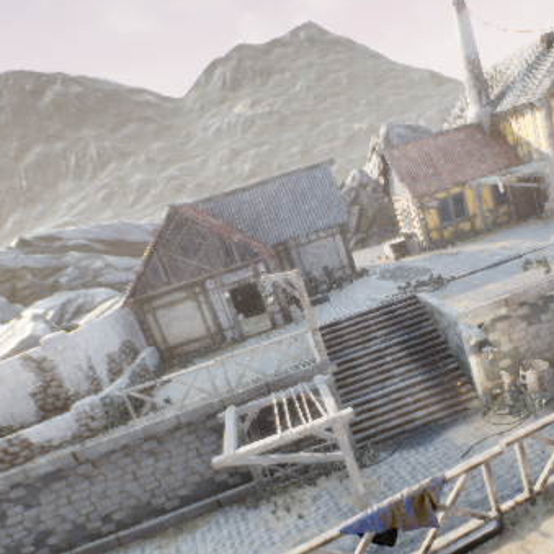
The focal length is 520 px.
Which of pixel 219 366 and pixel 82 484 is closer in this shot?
pixel 82 484

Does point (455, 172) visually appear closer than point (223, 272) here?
No

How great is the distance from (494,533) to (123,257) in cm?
3532

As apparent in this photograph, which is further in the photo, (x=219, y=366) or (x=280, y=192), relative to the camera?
(x=280, y=192)

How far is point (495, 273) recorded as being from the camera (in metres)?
19.5

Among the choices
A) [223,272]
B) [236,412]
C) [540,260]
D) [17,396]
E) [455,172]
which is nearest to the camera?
[236,412]

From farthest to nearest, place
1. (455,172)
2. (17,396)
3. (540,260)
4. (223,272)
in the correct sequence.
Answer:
1. (455,172)
2. (223,272)
3. (540,260)
4. (17,396)

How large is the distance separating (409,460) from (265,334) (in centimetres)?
884

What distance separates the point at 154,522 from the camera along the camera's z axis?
53.1 feet

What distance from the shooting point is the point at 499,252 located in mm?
22426

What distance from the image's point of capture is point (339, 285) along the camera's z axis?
86.6ft

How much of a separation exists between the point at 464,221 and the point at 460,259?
5.06m

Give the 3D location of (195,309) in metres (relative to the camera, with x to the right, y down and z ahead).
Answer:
(-3.21, 1.41, 22.04)

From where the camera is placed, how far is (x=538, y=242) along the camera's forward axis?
21862 mm

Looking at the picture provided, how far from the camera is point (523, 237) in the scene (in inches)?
931

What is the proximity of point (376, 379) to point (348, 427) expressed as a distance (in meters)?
2.45

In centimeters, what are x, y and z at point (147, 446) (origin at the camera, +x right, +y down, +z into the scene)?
(-388, 528, 1646)

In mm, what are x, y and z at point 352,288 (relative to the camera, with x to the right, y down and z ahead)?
(3720, 597, 25094)

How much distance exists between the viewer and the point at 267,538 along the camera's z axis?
14.0m

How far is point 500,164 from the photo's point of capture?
2744 centimetres

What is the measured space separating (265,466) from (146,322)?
8.67 m

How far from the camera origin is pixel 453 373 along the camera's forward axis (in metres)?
17.6

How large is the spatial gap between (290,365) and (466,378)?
6196mm
